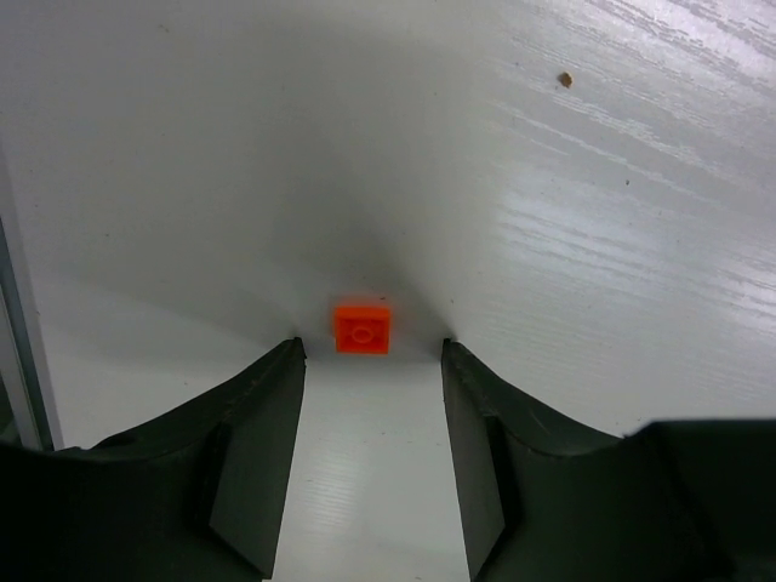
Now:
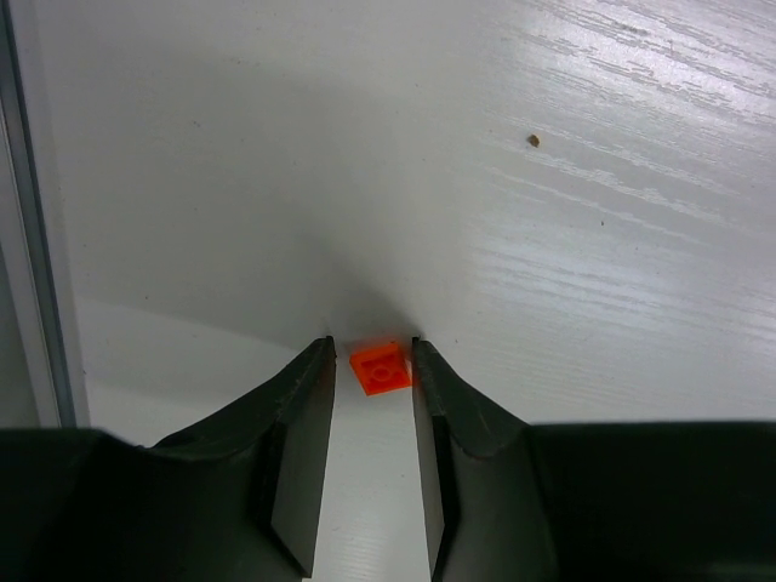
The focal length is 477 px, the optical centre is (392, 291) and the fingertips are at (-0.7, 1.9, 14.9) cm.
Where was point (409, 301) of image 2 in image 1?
[405, 257]
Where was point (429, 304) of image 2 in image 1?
[427, 262]
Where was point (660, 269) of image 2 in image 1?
[680, 237]
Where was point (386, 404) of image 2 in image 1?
[360, 364]
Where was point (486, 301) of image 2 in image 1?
[489, 260]
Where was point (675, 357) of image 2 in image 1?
[679, 329]
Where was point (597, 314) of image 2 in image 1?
[605, 281]
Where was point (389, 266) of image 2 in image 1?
[388, 217]
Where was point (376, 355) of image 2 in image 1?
[360, 314]
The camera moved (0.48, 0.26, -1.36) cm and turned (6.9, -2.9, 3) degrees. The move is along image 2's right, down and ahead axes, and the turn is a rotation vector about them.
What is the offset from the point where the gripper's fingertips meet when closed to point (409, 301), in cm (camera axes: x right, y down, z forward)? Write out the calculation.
Same point in image 1: (405, 257)
Lens distortion: small
With the camera's turn undone = (405, 257) rotated by (-6.9, 2.9, -3) degrees = (429, 313)
Disparity in x = 429 − 409 = 20 px
Pixels from centre = 429 − 392 = 37 px
Depth = (focal length × move right − pixels from centre × move ahead) / disparity = (477 × 0.48 − 37 × (-1.36)) / 20 = (228.96 − (-50.32)) / 20 = 279.28 / 20 = 14.0 cm
Right of the camera = (x − centre x) × depth / focal length = (409 − 392) × 14.0 / 477 = 0.5 cm
Down from the camera = (y − centre y) × depth / focal length = (301 − 291) × 14.0 / 477 = 0.3 cm
Offset = (right, down, depth) − fingertips = (0.5, 0.3, 14.0) − (-0.7, 1.9, 14.9) = (1.2, -1.6, -0.9) cm
Would closing now pinch that exact spot? maybe
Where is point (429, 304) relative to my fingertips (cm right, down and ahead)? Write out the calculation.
Same point in image 1: (427, 262)
Lens distortion: small
With the camera's turn undone = (427, 262) rotated by (-6.9, 2.9, -3) degrees = (451, 317)
Disparity in x = 451 − 429 = 22 px
Pixels from centre = 451 − 392 = 59 px
Depth = (focal length × move right − pixels from centre × move ahead) / disparity = (477 × 0.48 − 59 × (-1.36)) / 22 = (228.96 − (-80.24)) / 22 = 309.2 / 22 = 14.1 cm
Right of the camera = (x − centre x) × depth / focal length = (429 − 392) × 14.1 / 477 = 1.1 cm
Down from the camera = (y − centre y) × depth / focal length = (304 − 291) × 14.1 / 477 = 0.4 cm
Offset = (right, down, depth) − fingertips = (1.1, 0.4, 14.1) − (-0.7, 1.9, 14.9) = (1.8, -1.5, -0.8) cm
Would closing now pinch that exact spot? maybe
